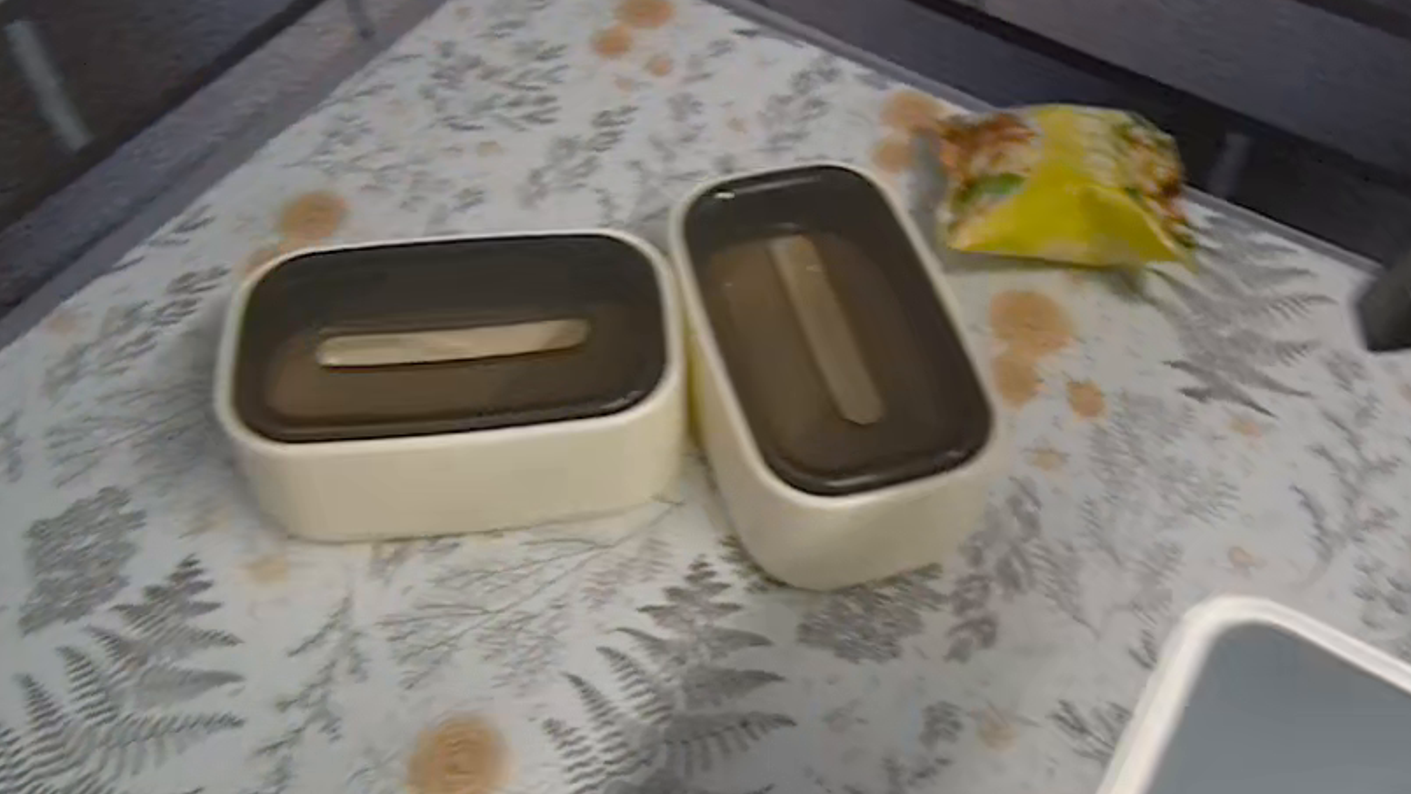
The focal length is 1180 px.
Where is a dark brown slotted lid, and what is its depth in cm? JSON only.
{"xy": [414, 337], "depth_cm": 52.6}
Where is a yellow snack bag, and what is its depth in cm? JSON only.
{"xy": [1057, 177], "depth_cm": 62.2}
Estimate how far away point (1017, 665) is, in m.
0.52
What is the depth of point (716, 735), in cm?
49.7
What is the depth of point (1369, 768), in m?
0.24
